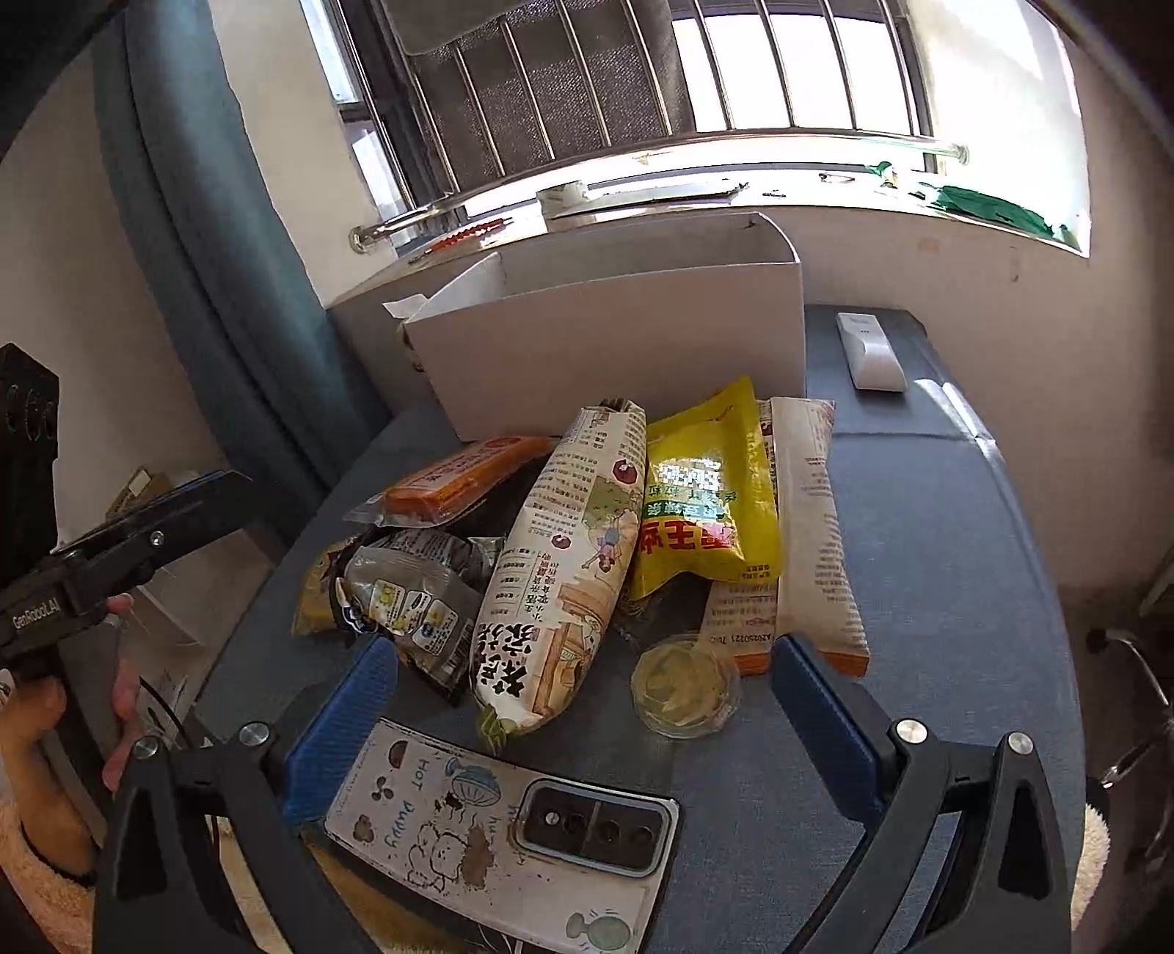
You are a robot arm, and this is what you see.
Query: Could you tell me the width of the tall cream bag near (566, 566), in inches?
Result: I'd estimate 2.0 inches.
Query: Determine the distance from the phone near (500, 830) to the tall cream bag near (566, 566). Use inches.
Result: The distance is about 4.6 inches.
